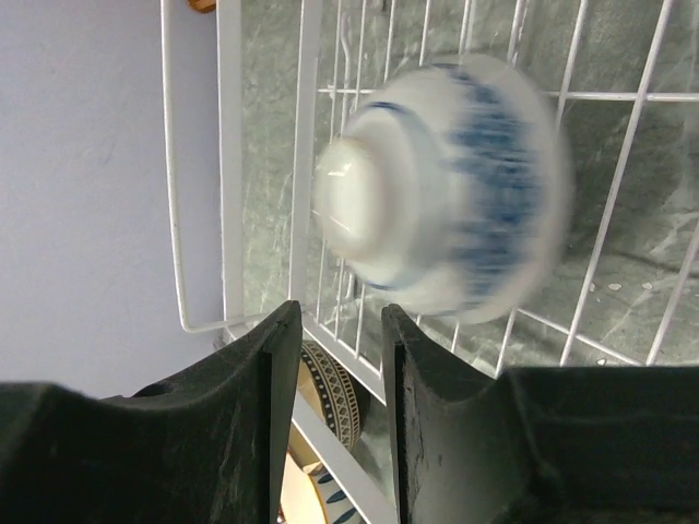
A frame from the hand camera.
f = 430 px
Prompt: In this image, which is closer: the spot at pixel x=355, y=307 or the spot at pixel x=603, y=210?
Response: Of the spot at pixel x=603, y=210 and the spot at pixel x=355, y=307, the one nearer the lens is the spot at pixel x=603, y=210.

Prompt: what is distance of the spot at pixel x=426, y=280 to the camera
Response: Seen from the camera, the spot at pixel x=426, y=280 lies at a depth of 15.8 cm.

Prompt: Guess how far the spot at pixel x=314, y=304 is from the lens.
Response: The picture puts the spot at pixel x=314, y=304 at a depth of 43.8 cm.

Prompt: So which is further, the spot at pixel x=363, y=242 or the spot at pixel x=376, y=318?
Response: Comparing how far the spot at pixel x=363, y=242 and the spot at pixel x=376, y=318 are from the camera, the farther is the spot at pixel x=376, y=318.

